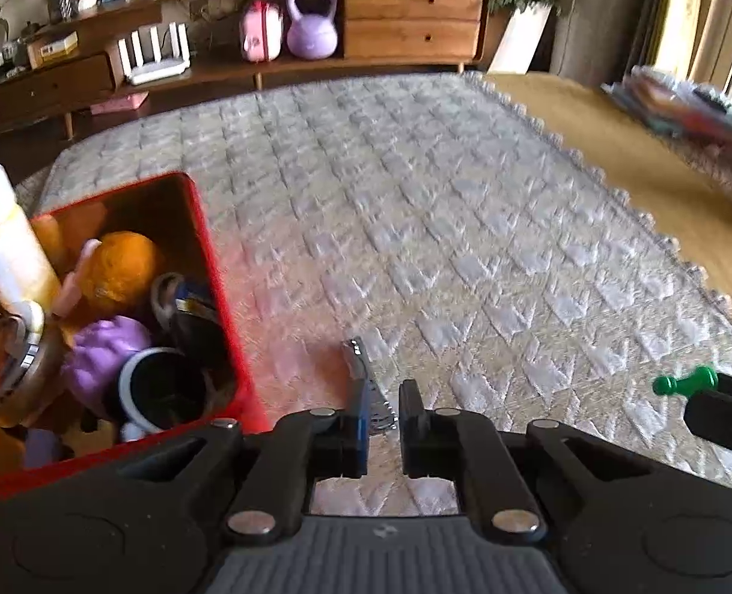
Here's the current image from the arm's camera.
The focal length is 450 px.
Query: What's the distance from my viewpoint to the point at (496,43)?
Result: 1.452 metres
Query: Tell me the distance between the camera and the point at (460,253).
Result: 0.303 metres
Query: Estimate how far from the lens the point at (243,84) is.
Result: 1.601 metres
Query: What's the camera depth reading for the point at (54,46)?
Result: 1.130 metres
Query: For this image, is the point at (687,357) less than 0.1 metres away from the camera?
Result: no
